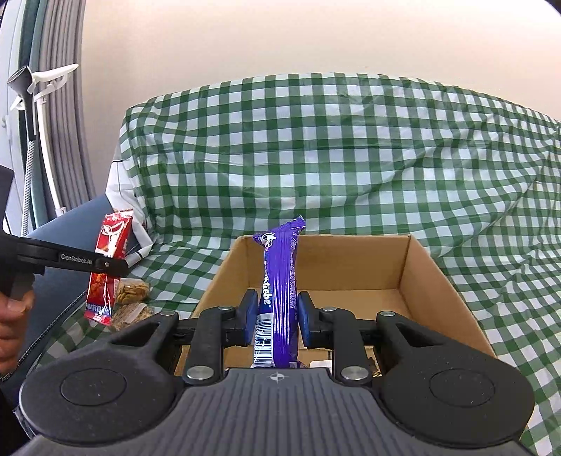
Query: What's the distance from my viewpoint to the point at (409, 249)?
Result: around 37.8 cm
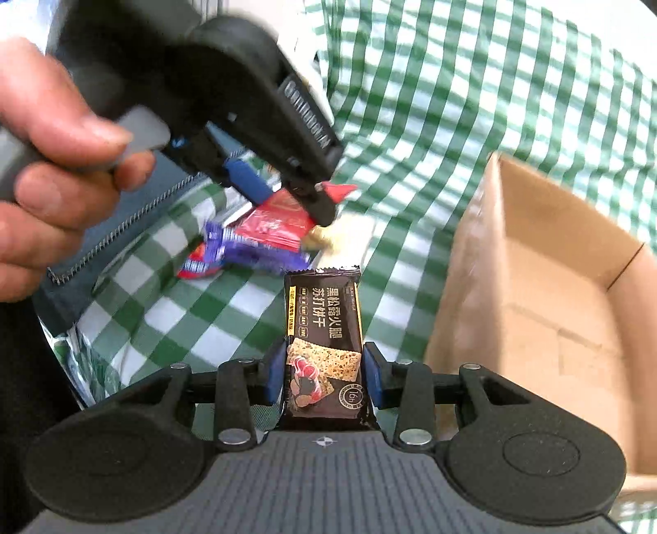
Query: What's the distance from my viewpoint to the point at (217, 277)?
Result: around 28.9 cm
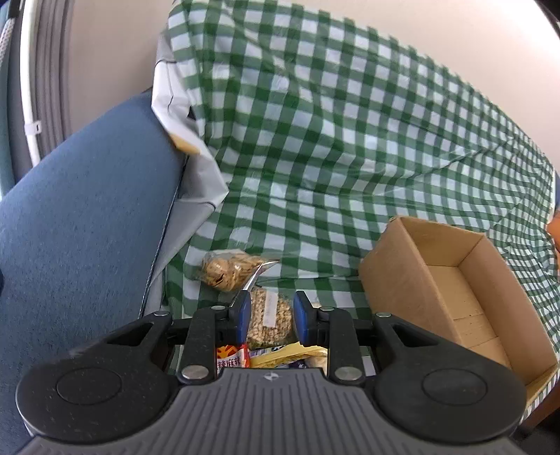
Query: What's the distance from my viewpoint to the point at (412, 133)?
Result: around 54.7 cm
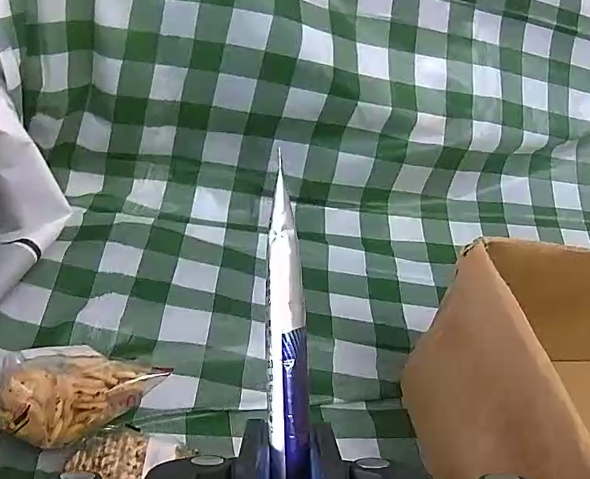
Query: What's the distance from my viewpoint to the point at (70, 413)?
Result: around 27.9 cm
